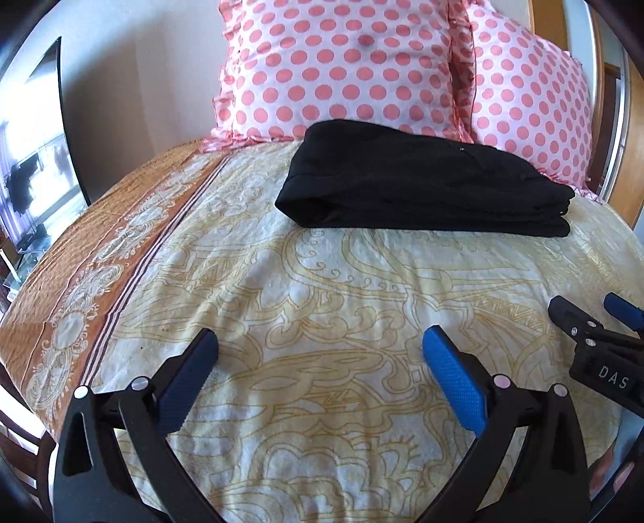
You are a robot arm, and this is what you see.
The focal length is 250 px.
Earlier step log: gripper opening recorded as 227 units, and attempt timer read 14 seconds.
(1) is the spot at (311, 59) further away than 600 mm from cam
Reply YES or NO.
Solution: NO
(2) How far does the bed at (323, 281) lie from the point of view of this shot?
Solution: approximately 144 mm
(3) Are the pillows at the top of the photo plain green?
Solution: No, they are pink with darker polka dots.
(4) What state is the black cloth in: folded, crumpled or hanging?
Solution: Neatly folded
(5) Checking: how far is the spot at (376, 189) from my camera right now?
Solution: approximately 164 mm
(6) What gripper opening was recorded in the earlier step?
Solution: The recorded gripper opening was 227 units.
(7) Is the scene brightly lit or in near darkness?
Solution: Brightly lit
(8) Next, the distance between the bed at (323, 281) and the spot at (376, 189).
Solution: approximately 75 mm
